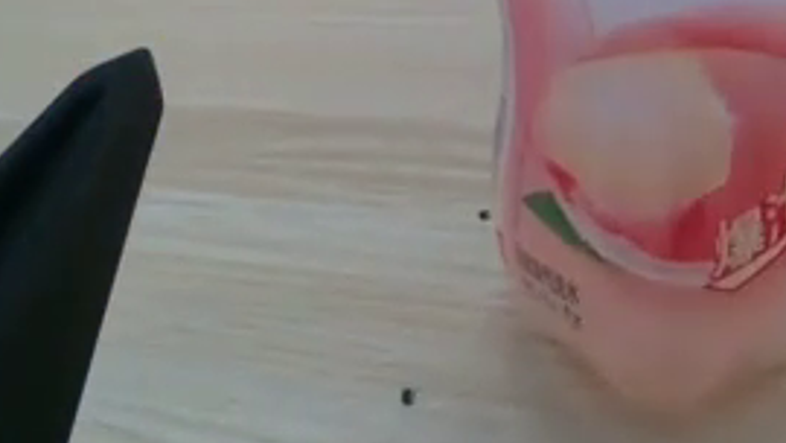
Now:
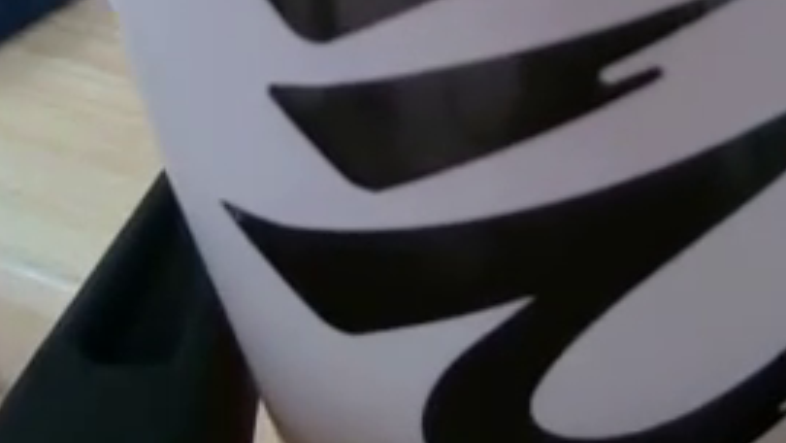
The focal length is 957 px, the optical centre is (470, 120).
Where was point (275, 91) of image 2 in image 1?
moved
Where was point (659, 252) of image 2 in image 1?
moved
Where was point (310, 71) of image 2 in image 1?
moved
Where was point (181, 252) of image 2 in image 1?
on the gripper
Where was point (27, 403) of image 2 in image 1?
on the gripper
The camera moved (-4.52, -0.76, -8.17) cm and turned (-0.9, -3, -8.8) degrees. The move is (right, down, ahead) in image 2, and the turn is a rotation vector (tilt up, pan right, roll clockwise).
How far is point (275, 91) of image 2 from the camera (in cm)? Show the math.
In image 1: it moved, so can't triangulate
Estimated depth ≈ 6.3 cm
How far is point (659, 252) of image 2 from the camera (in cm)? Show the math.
In image 1: it moved, so can't triangulate
Estimated depth ≈ 6.5 cm
